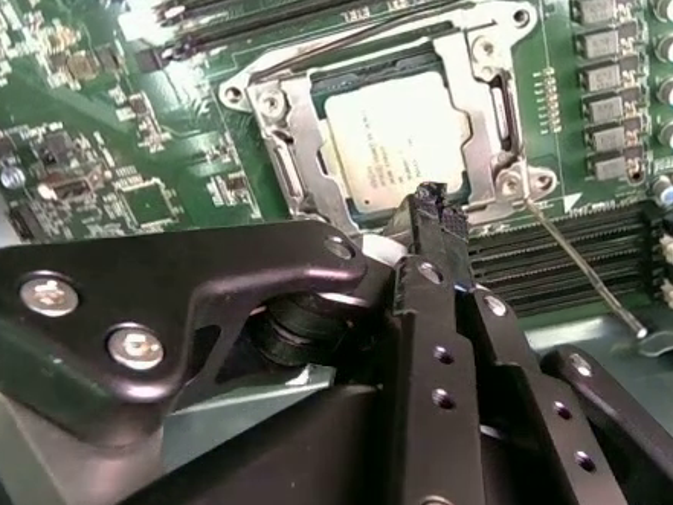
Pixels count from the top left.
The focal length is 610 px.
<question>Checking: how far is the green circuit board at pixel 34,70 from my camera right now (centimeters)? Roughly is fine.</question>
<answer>About 20 centimeters from the camera.</answer>
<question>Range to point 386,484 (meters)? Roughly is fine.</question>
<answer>It's 0.07 meters away.</answer>
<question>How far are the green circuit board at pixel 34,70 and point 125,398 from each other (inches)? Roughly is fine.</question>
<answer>I'd say 7 inches.</answer>
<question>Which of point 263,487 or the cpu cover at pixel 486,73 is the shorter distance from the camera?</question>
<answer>Going with point 263,487.</answer>
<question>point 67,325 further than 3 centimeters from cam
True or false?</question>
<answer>true</answer>
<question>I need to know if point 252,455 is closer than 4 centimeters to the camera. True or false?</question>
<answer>false</answer>
